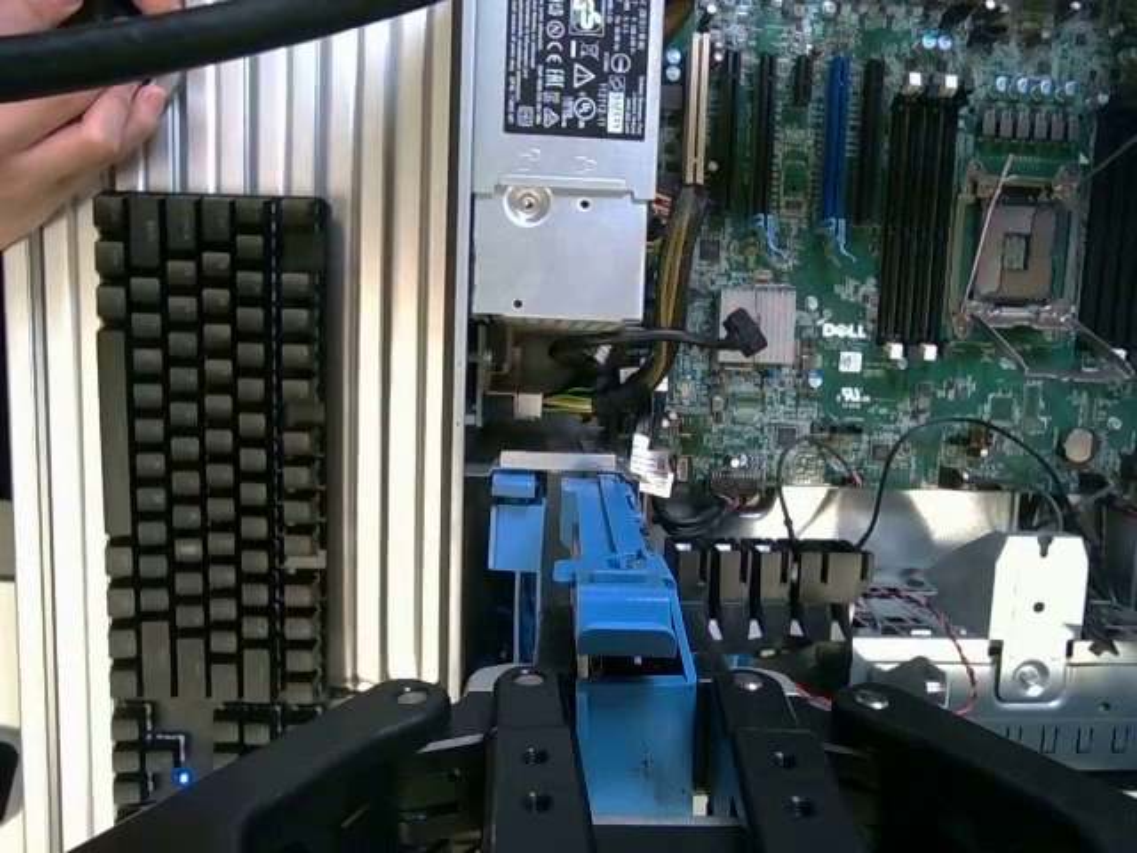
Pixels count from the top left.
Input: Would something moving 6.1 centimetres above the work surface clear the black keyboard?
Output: yes
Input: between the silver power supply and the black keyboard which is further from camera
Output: the black keyboard
